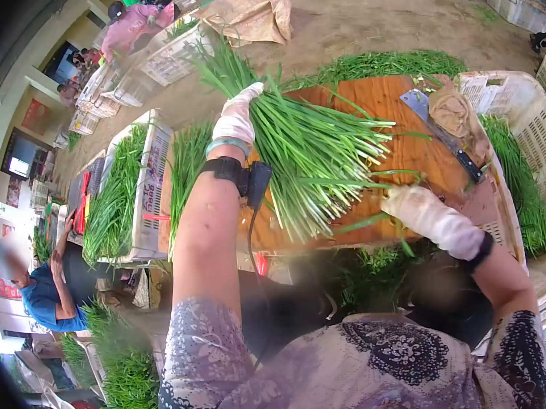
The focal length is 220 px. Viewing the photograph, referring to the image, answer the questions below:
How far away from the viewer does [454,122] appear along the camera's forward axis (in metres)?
0.332

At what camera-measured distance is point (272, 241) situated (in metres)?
0.463

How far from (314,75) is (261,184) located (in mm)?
909

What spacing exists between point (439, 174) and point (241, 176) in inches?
14.96

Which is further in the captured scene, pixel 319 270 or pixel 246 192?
pixel 319 270

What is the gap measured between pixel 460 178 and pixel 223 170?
1.475 feet

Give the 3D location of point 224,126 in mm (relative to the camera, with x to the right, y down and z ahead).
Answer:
(-79, -123, 334)

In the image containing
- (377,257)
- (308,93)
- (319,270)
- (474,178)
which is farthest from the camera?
(319,270)

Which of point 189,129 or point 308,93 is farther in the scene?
point 189,129

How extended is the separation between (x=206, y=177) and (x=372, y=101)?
0.410 metres

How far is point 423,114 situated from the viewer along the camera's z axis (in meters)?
0.386

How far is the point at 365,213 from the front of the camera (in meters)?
0.407

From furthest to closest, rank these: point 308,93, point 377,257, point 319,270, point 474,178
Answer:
point 319,270
point 377,257
point 308,93
point 474,178

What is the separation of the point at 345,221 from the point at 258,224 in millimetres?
183

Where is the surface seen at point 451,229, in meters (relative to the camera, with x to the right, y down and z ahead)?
(0.254, 0.037, 0.243)

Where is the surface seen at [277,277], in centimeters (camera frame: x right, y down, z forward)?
(1.5, 28.5, 83.8)

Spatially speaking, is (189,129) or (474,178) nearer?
(474,178)

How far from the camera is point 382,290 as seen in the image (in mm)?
622

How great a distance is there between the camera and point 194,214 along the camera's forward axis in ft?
0.871

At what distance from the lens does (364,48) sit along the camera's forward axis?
926 millimetres

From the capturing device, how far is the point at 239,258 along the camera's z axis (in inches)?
34.62

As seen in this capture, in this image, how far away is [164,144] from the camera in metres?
0.911

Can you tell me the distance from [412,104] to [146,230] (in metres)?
0.933
